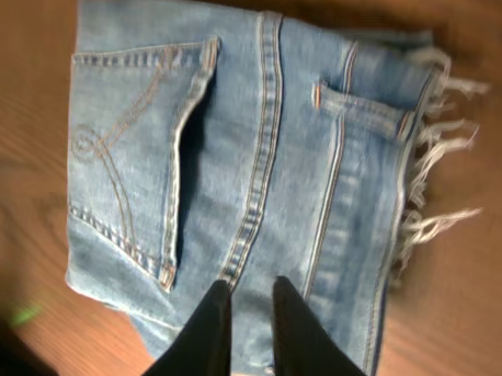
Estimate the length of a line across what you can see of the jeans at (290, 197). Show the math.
Physical size ≈ 24.7 cm
Edges: (68, 166), (455, 220)
Size in pixels = √((455 − 68)² + (220 − 166)²) = 391 px
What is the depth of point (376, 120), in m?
0.169
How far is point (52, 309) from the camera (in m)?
0.339
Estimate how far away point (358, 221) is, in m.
0.180
